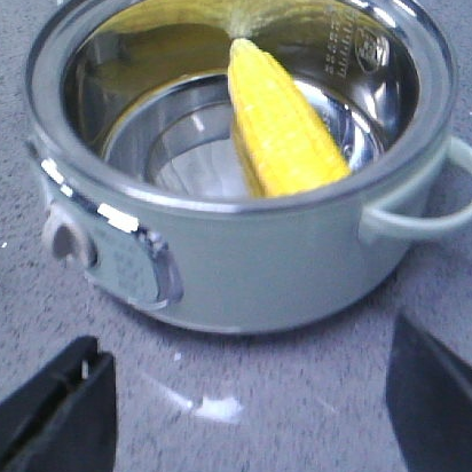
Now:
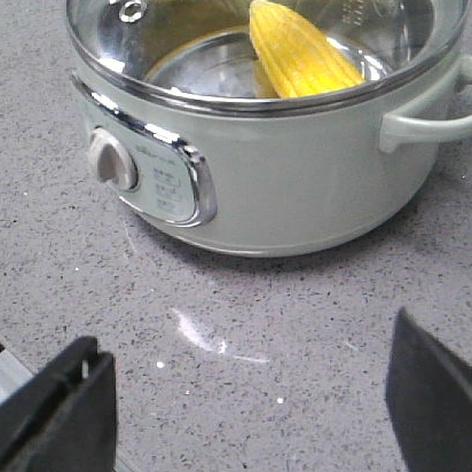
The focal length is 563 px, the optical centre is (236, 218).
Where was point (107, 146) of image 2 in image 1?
[63, 224]
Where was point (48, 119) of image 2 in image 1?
[9, 159]
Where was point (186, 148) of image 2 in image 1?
[147, 237]
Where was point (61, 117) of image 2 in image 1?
[24, 156]
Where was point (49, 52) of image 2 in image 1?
[15, 80]
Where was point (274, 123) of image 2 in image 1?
[245, 219]
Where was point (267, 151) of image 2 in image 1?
[237, 244]
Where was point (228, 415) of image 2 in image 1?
out of view
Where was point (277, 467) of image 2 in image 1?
out of view
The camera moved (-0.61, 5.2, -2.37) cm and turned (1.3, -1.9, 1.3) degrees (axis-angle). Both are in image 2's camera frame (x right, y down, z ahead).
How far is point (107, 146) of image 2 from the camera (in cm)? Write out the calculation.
Same point in image 1: (63, 224)
Lens distortion: small
Corrected for the turn = (63, 224) rotated by (-1.3, 1.9, -1.3) degrees = (83, 240)
Disparity in y = 240 − 146 = 94 px
Pixels from centre = 240 − 218 = 22 px
Depth = (focal length × move down − pixels from centre × move ahead) / disparity = (563 × 5.2 − 22 × (-2.37)) / 94 = (2927.6 − (-52.14)) / 94 = 2979.74 / 94 = 31.7 cm
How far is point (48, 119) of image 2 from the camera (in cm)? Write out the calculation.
Same point in image 1: (9, 159)
Lens distortion: small
Corrected for the turn = (9, 159) rotated by (-1.3, 1.9, -1.3) degrees = (30, 177)
Disparity in y = 177 − 119 = 58 px
Pixels from centre = 177 − 218 = -41 px
Depth = (focal length × move down − pixels from centre × move ahead) / disparity = (563 × 5.2 − (-41) × (-2.37)) / 58 = (2927.6 − 97.17) / 58 = 2830.43 / 58 = 48.8 cm
